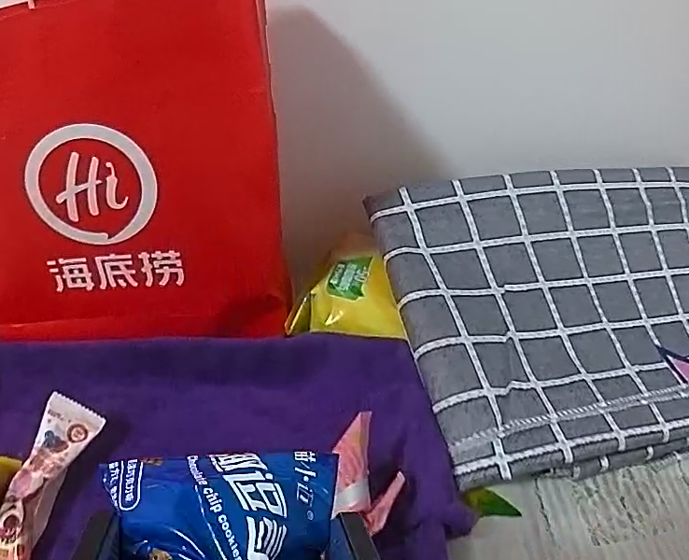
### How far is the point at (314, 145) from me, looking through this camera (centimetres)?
Approximately 46.1 centimetres.

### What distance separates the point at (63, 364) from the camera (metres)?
It's roughly 0.374 metres from the lens.

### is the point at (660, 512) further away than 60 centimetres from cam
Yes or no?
no

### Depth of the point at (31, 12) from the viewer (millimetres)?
Depth: 256 millimetres.

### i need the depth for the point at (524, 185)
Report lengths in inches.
It's 17.3 inches away.

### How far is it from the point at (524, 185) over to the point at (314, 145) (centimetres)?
17.0 centimetres or so.

